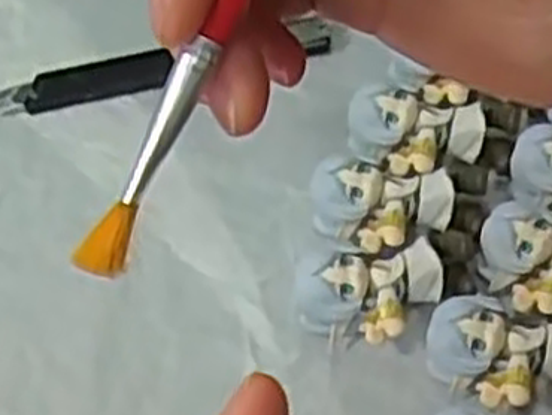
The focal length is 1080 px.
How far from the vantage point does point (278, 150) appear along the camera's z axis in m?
0.408

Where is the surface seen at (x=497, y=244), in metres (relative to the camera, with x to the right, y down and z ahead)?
(0.077, 0.013, 0.367)

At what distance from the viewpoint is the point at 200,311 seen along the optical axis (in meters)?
0.390

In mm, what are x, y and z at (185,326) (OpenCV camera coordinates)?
(-32, 42, 388)

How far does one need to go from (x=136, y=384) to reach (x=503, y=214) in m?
0.141

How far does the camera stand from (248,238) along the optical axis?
0.401 m

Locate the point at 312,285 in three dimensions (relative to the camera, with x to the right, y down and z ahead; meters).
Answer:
(0.013, 0.026, 0.363)

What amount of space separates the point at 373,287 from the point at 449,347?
1.33 inches

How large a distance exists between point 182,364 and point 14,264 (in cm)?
7.4

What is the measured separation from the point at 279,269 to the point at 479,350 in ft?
0.273

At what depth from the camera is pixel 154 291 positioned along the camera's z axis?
39.4cm

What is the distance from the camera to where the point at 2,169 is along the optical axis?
42.0 centimetres

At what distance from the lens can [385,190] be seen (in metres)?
0.382

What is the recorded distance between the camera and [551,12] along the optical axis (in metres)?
0.185

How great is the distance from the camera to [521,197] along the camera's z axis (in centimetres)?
39.4

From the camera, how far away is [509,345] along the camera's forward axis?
355mm

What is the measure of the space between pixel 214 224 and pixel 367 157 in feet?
0.204
